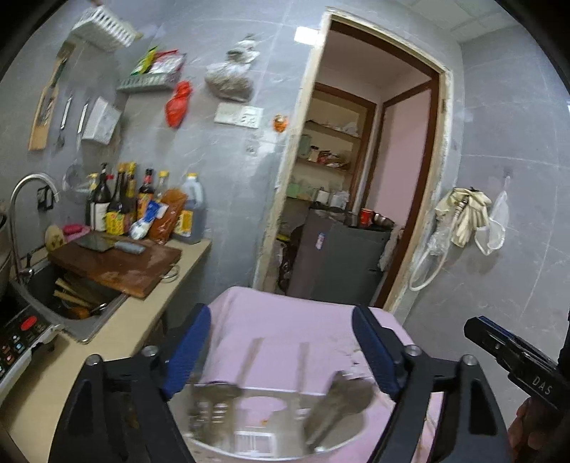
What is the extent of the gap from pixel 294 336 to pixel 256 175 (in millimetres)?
597

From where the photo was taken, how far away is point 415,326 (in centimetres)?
95.9

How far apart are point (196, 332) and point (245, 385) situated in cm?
27.1

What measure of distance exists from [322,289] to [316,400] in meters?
1.112

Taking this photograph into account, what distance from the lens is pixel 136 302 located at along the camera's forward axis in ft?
1.257

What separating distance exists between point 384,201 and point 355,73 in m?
1.386

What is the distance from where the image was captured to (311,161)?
2.022m

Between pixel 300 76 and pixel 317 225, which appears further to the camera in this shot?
pixel 317 225

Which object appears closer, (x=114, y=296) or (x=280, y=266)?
(x=114, y=296)

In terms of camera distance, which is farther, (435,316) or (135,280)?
(435,316)

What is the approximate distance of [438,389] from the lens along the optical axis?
5.6cm

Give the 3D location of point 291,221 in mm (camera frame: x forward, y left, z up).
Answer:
(2133, -100, 262)

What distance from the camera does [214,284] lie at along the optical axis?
36.12 inches

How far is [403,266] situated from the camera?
1.011 m

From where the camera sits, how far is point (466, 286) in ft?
2.254

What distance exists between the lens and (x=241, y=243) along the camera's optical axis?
876 mm

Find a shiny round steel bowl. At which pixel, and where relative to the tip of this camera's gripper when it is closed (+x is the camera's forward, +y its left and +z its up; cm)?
(264, 422), offset (10.9, 2.4, -21.3)

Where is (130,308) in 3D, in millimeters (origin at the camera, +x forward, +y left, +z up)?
(359, 310, -124)
